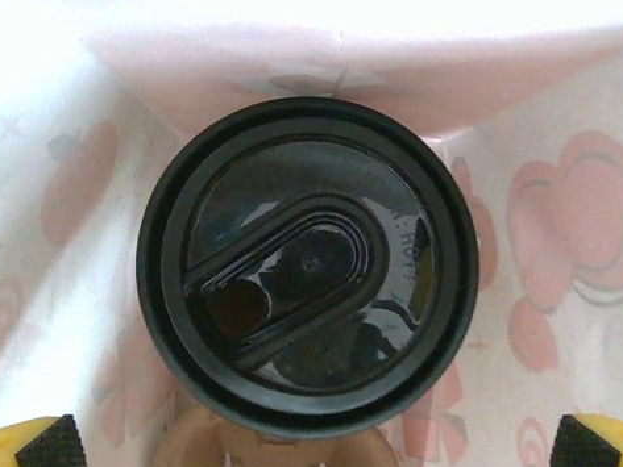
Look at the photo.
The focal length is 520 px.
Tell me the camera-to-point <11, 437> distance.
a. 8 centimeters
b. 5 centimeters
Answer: a.
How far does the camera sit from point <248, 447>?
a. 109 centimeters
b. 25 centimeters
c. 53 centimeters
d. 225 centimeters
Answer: b.
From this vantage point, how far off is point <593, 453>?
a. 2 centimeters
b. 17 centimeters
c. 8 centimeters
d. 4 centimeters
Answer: c.
